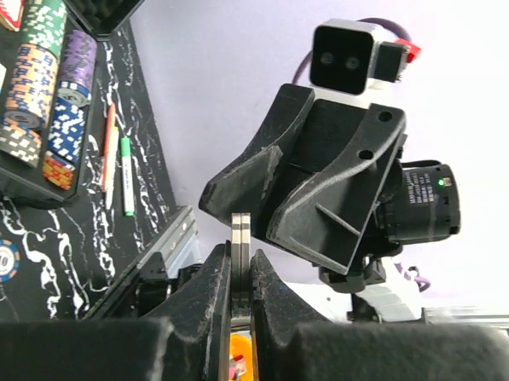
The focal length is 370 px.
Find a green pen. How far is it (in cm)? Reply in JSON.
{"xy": [128, 176], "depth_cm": 57.9}
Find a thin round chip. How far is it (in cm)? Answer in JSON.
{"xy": [0, 256], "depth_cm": 34.6}
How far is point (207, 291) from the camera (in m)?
0.09
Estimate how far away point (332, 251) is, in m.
0.20
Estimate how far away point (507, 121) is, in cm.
65.6
